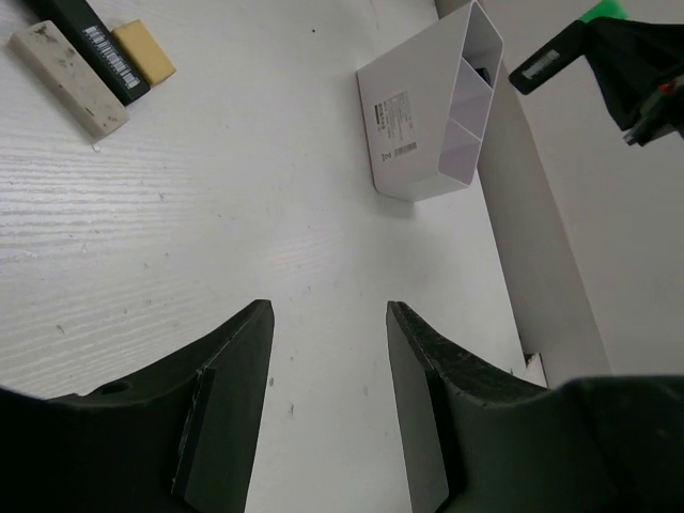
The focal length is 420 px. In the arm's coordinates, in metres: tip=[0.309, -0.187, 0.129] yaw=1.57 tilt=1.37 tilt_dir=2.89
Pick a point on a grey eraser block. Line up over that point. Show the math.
Grey eraser block: at (41, 45)
Where the gripper would land: (156, 345)
Error right in the picture ≈ -0.086 m
Error up in the picture ≈ 0.127 m
Picture right, in the arm's axes = (cos(yaw), sin(yaw)) = (cos(1.57), sin(1.57)) = (0.001, 1.000)
Picture up, in the arm's axes = (-sin(yaw), cos(yaw)) = (-1.000, 0.001)
Move = error right · picture right + error up · picture up = -0.086 · (0.001, 1.000) + 0.127 · (-1.000, 0.001) = (-0.127, -0.086) m
Goal = tip + move = (0.309, -0.187) + (-0.127, -0.086) = (0.182, -0.273) m
Distance to move = √((-0.127)² + (-0.086)²) = 0.153 m
Lined up before the move (within 0.02 m)? 0.153 ≥ 0.02, so no
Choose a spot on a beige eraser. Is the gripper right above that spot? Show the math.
Beige eraser: at (134, 36)
Where the gripper would land: (156, 345)
Error right in the picture ≈ -0.050 m
Error up in the picture ≈ 0.164 m
Picture right, in the arm's axes = (cos(yaw), sin(yaw)) = (cos(1.57), sin(1.57)) = (0.001, 1.000)
Picture up, in the arm's axes = (-sin(yaw), cos(yaw)) = (-1.000, 0.001)
Move = error right · picture right + error up · picture up = -0.050 · (0.001, 1.000) + 0.164 · (-1.000, 0.001) = (-0.164, -0.050) m
Goal = tip + move = (0.309, -0.187) + (-0.164, -0.050) = (0.145, -0.237) m
Distance to move = √((-0.164)² + (-0.050)²) = 0.171 m
Lined up (within 0.02 m)? 0.171 ≥ 0.02, so no
